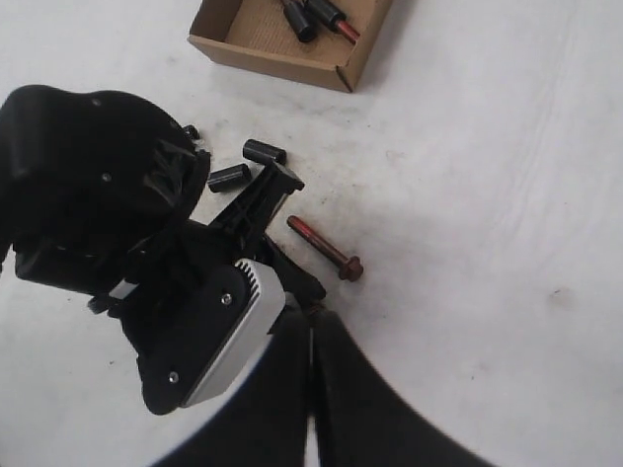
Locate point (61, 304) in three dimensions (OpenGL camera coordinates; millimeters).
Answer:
(-228, -65, -448)

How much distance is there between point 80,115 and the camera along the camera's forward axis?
0.580 feet

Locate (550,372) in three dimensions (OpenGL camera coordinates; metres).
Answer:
(0.145, -0.084, -0.300)

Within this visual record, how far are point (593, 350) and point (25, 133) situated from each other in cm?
31.4

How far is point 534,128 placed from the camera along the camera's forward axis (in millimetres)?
336

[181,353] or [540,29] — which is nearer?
[181,353]

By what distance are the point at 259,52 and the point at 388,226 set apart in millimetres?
175

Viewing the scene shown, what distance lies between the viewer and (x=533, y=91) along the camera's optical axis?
34.2 centimetres

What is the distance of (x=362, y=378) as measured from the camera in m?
0.086

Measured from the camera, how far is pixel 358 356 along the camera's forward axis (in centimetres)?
9.4

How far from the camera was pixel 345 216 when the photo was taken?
370mm

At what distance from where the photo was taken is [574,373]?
0.296 metres

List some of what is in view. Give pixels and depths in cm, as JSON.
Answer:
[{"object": "cardboard box", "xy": [271, 57], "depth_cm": 38.1}]

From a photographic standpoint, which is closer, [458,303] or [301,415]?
[301,415]

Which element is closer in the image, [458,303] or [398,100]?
[458,303]

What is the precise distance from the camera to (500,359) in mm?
312

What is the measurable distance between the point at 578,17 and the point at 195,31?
0.306 metres
